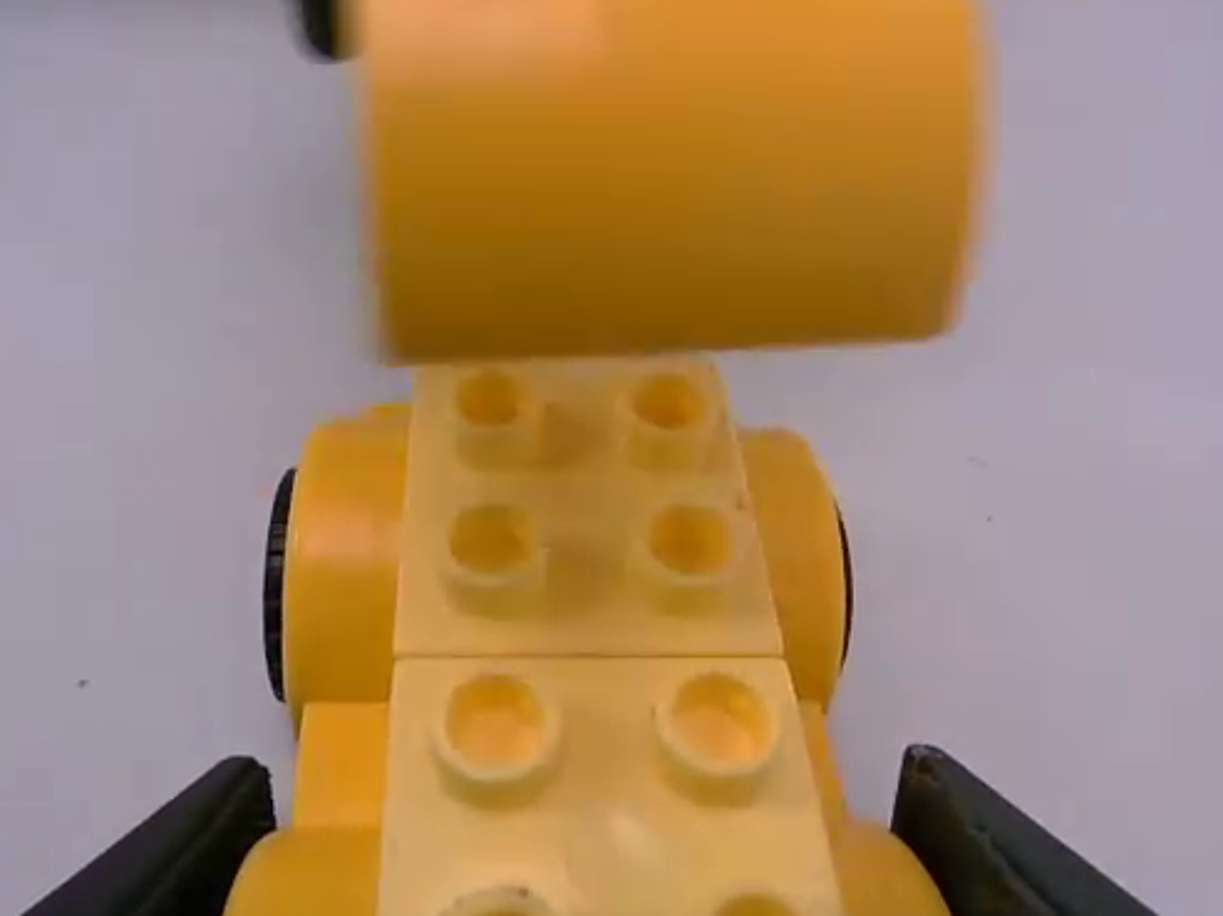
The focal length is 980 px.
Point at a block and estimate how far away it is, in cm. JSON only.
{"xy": [606, 845], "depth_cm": 6.8}
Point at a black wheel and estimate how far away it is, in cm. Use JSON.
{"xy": [269, 614], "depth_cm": 9.8}
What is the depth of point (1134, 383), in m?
0.159
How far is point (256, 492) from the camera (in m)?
0.136
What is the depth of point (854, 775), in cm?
11.2
